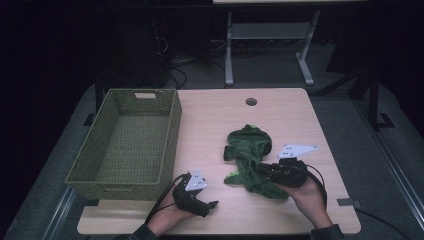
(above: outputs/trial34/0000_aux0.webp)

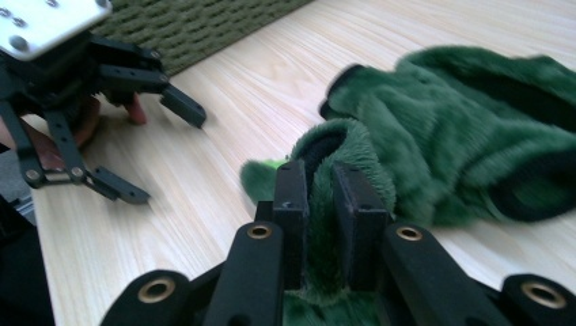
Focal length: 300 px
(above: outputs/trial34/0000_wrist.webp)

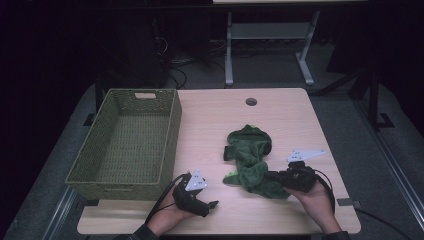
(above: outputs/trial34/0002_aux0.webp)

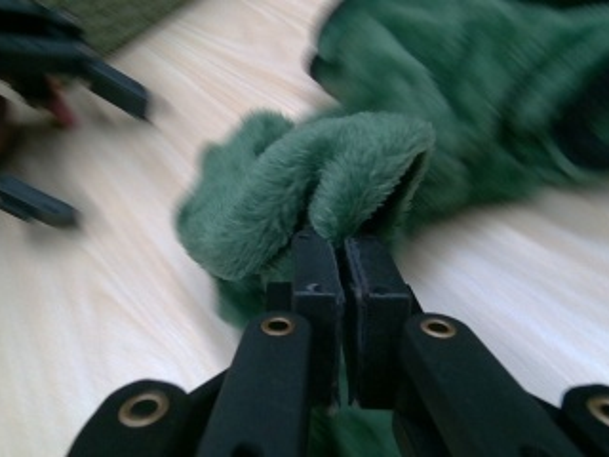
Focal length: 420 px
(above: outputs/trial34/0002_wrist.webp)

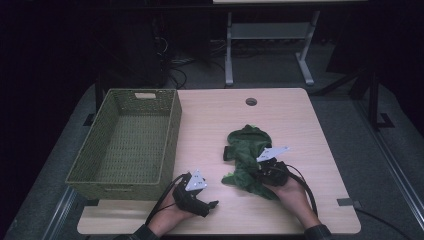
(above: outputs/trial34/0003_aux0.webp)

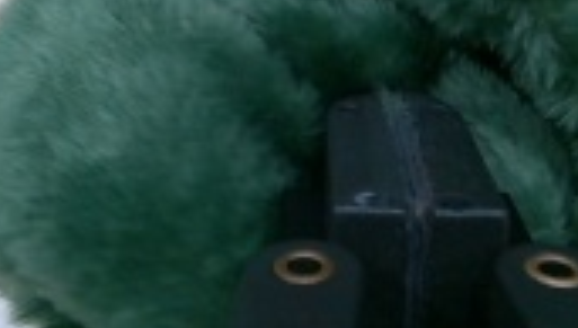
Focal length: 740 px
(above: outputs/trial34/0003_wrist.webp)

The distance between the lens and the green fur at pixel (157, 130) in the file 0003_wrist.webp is 97 mm.
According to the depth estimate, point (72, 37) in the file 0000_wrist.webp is 190 mm from the camera.
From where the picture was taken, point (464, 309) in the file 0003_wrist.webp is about 77 mm away.
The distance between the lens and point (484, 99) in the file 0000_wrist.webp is 216 mm.
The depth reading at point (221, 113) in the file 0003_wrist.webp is 99 mm.
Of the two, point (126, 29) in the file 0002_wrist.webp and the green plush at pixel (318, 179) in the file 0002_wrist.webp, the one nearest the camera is the green plush at pixel (318, 179) in the file 0002_wrist.webp.
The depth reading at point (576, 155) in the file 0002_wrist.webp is 144 mm.
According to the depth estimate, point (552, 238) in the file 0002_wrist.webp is 158 mm from the camera.
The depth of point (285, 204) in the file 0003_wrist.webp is 85 mm.
